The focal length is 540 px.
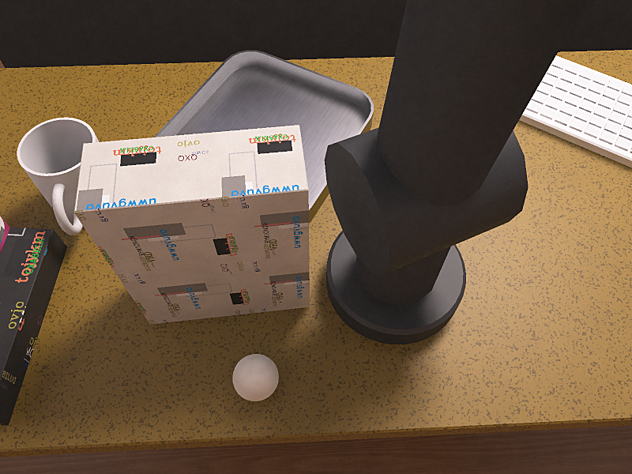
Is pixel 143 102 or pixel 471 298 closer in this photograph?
pixel 471 298

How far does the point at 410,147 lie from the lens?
0.335 metres

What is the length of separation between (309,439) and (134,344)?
0.647ft

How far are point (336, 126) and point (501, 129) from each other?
0.397 metres

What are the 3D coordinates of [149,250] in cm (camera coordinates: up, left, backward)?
(-1.1, 13.2, -43.0)

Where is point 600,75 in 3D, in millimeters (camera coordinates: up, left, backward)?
(215, -379, -719)

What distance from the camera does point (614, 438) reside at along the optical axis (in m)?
1.212

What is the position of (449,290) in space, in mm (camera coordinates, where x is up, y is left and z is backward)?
(-53, -132, -535)

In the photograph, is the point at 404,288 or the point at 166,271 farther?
the point at 404,288

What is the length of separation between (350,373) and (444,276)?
0.135 meters

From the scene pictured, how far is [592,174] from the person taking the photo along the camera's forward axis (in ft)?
2.149

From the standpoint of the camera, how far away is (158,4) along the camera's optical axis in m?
0.880

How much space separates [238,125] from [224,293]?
0.265 meters

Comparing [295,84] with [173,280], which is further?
[295,84]

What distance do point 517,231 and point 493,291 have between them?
0.282 feet

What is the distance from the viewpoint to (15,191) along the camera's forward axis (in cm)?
63.7

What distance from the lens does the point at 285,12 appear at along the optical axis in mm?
904

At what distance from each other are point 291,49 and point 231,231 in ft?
2.111

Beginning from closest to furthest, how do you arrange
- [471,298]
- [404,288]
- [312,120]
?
[404,288], [471,298], [312,120]

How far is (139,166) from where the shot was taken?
1.296 ft

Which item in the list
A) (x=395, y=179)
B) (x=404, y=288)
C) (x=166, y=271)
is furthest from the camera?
(x=404, y=288)

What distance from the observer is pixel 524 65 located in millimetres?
261

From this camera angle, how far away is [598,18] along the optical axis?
94.6 centimetres
